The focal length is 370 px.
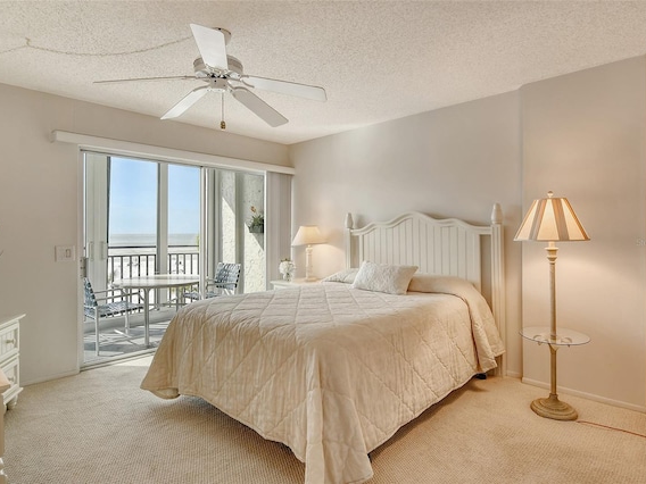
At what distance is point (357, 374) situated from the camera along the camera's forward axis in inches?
73.8

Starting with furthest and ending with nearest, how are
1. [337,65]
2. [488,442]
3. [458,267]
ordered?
[458,267] > [337,65] > [488,442]

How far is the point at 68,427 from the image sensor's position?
234cm

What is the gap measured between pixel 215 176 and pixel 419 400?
344cm

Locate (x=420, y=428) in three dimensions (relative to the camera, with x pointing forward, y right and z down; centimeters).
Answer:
(236, 61, 118)

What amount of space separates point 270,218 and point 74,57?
2.82 meters

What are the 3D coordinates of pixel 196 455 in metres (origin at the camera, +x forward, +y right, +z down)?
(2.06, -0.71, 1.19)

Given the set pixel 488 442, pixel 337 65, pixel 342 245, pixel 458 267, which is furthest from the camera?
pixel 342 245

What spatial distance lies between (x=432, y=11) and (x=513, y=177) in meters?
1.73

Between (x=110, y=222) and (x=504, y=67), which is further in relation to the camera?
(x=110, y=222)

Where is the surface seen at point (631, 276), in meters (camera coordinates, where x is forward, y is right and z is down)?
(2.63, 2.13, 0.24)

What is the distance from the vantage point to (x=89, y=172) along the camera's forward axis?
4.78 metres

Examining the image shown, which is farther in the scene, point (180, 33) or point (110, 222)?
point (110, 222)

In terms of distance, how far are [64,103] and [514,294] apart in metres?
4.29

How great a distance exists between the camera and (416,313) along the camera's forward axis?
8.19 feet

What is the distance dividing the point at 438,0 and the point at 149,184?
3.86 meters

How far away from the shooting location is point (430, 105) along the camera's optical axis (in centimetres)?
359

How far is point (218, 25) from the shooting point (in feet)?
7.03

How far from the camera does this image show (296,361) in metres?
1.87

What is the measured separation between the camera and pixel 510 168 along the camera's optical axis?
3.26m

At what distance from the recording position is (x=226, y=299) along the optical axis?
9.04 ft

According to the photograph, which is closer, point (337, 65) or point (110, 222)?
point (337, 65)

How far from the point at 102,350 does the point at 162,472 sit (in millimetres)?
2683
